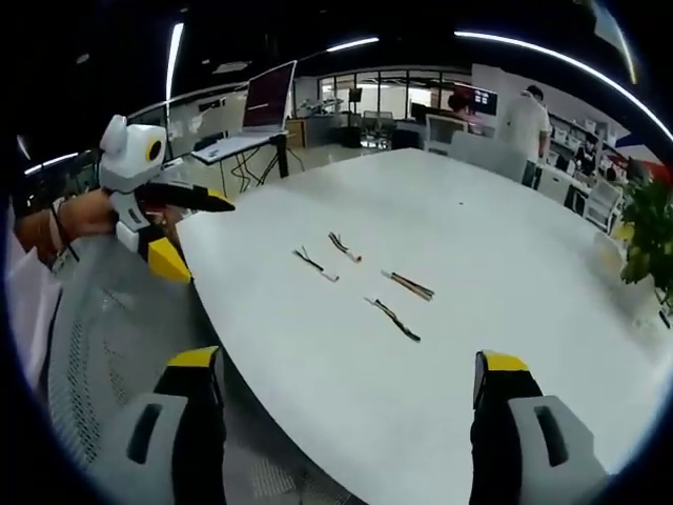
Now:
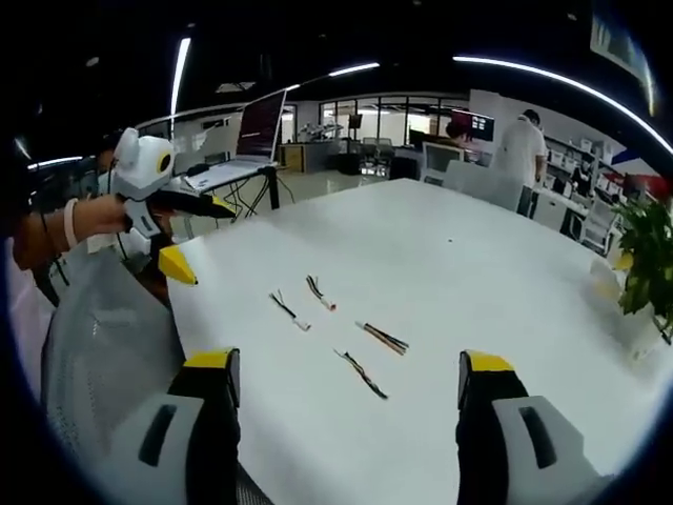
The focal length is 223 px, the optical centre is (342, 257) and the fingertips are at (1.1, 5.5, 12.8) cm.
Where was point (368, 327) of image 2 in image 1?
[395, 276]
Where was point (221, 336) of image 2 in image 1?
[246, 294]
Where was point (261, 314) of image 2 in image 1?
[286, 269]
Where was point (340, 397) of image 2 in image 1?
[374, 341]
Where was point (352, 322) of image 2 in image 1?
[378, 272]
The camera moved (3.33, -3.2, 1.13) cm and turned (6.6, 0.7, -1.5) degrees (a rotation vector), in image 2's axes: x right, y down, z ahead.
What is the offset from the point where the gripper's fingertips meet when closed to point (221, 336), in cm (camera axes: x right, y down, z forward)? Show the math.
In image 1: (246, 294)
Lens distortion: too large to triangulate
Estimated depth: about 26.8 cm
Right of the camera: about -17.1 cm
Down from the camera: about 11.1 cm
Offset = (right, down, depth) - fingertips = (-17.1, 11.1, 26.8) - (1.1, 5.5, 12.8) = (-18.2, 5.6, 14.0) cm
If I closed now, would that point be between the fingertips? no
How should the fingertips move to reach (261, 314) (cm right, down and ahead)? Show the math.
In image 1: (286, 269)
Lens distortion: too large to triangulate
Estimated depth: about 31.3 cm
Right of the camera: about -12.2 cm
Down from the camera: about 8.5 cm
Offset = (right, down, depth) - fingertips = (-12.2, 8.5, 31.3) - (1.1, 5.5, 12.8) = (-13.3, 3.0, 18.5) cm
If I closed now, would that point be between the fingertips? no
